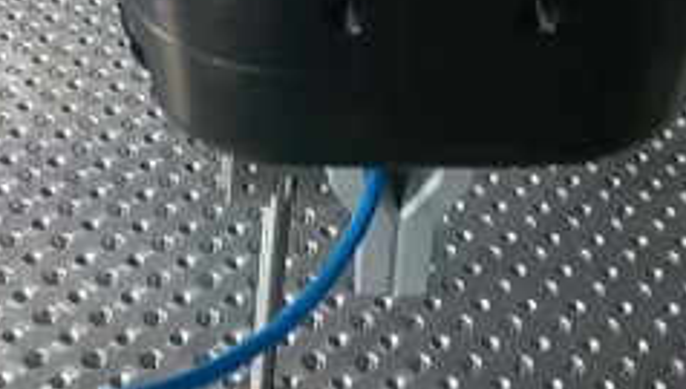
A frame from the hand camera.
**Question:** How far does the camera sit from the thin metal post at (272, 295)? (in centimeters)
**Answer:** The thin metal post at (272, 295) lies at roughly 26.1 centimeters from the camera.

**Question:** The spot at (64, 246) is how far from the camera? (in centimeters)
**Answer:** From the lens, the spot at (64, 246) is about 35.9 centimeters away.

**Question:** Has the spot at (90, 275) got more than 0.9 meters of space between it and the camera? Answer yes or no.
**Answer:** No.

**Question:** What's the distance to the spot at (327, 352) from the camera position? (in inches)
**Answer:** In this image, the depth of the spot at (327, 352) is roughly 12.8 inches.

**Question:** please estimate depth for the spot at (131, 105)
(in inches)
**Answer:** The spot at (131, 105) is at a depth of 16.8 inches.

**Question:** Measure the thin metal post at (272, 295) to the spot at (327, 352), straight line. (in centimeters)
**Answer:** The spot at (327, 352) lies at a distance from the thin metal post at (272, 295) of about 7.3 centimeters.

